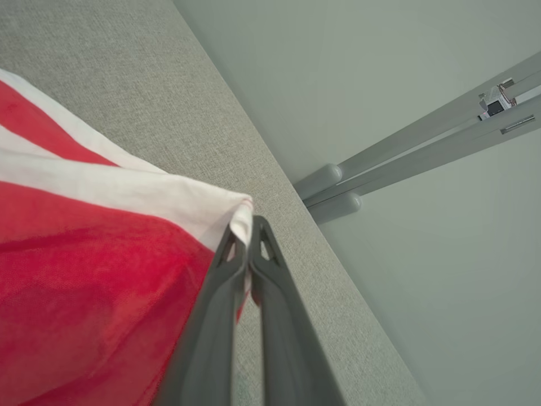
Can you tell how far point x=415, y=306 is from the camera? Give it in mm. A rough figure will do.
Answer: 573mm
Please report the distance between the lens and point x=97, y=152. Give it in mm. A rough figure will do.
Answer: 159mm
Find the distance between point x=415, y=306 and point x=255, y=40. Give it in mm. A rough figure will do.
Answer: 589mm
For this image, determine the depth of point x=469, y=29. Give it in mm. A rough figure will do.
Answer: 341mm
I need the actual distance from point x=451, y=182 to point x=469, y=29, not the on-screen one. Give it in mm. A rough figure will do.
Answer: 198mm
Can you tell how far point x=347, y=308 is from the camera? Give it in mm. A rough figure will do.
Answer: 280mm
